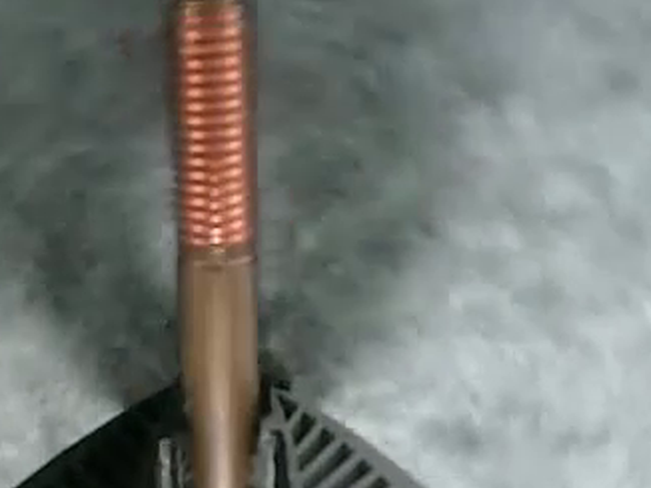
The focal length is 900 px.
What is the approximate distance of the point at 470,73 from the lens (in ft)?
0.35

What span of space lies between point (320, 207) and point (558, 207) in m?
0.03

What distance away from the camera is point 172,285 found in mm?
111

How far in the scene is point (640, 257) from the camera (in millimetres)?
119

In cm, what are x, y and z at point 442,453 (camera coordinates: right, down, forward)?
(1.6, 2.9, 12.4)

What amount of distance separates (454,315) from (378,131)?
0.03 metres

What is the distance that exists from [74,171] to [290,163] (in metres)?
0.03

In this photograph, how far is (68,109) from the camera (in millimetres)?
102

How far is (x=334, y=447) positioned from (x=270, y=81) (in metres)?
0.04

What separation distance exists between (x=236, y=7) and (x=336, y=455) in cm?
5.3

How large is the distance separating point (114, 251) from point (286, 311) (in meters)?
0.02

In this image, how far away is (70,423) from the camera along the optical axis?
0.378 feet

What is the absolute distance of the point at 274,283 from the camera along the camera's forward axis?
113 mm

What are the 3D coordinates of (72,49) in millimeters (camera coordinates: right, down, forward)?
(-28, -22, 100)

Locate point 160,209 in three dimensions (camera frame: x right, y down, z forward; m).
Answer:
(-0.020, -0.004, 0.108)

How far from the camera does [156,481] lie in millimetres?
107

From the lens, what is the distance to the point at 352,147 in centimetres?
10.9

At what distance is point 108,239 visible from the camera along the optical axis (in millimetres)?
108
